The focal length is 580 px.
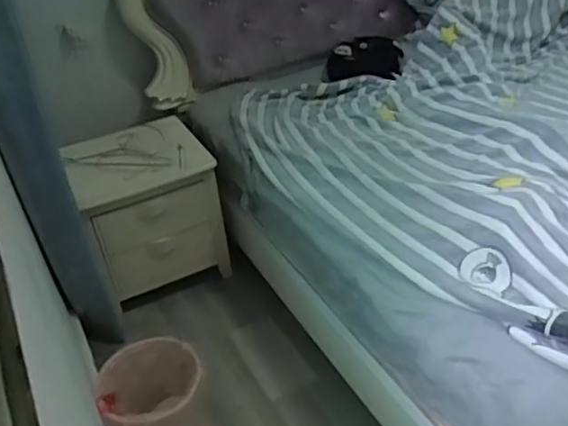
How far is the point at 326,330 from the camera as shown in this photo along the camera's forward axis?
4.893ft

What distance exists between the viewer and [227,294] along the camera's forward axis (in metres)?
1.903

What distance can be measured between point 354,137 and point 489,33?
82.0 cm

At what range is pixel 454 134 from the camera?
160.2cm

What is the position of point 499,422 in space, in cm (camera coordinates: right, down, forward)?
(35.3, 34.4, 94.7)

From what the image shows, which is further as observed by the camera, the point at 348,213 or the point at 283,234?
the point at 283,234

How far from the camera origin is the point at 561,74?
2142mm

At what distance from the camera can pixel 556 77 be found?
209.5 cm

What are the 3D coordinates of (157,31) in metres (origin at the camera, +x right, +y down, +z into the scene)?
(-0.381, -0.549, 1.734)

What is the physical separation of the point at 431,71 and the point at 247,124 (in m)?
0.640

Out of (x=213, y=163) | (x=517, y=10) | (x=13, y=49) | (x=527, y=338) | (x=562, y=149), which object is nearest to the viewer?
(x=527, y=338)

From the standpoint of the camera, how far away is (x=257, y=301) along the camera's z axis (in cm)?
193.0

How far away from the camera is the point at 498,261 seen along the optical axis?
1.137 m

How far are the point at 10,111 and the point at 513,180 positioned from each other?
46.79 inches

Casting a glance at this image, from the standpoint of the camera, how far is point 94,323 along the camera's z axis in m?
1.728

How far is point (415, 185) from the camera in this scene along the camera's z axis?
139.7cm

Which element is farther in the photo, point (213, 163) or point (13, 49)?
point (213, 163)

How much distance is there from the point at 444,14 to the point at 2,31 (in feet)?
4.703

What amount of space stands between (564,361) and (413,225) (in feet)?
1.423

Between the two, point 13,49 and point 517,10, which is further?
point 517,10

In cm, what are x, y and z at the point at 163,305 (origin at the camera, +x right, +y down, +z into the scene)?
(-38.4, 29.5, 183.2)

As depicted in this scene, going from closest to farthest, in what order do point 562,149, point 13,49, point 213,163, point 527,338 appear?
1. point 527,338
2. point 13,49
3. point 562,149
4. point 213,163

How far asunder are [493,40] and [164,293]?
1.455 metres
